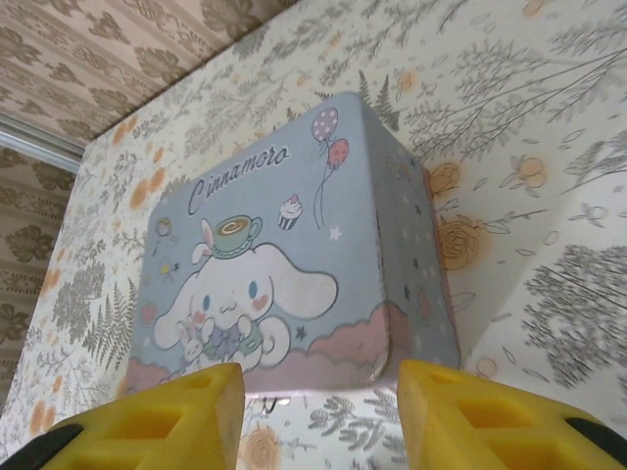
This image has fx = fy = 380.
**Does the pale blue picture tin at (284, 264) appear deeper in the image than pixel (237, 105)?**
nope

**Compute the depth of pixel (463, 19) in camera coordinates. Answer in centimetres.**
23.8

**What's nearer the camera in this picture, pixel (456, 163) or pixel (245, 138)?**
pixel (456, 163)

**distance from camera to pixel (367, 108) (centimetres)?**
17.1

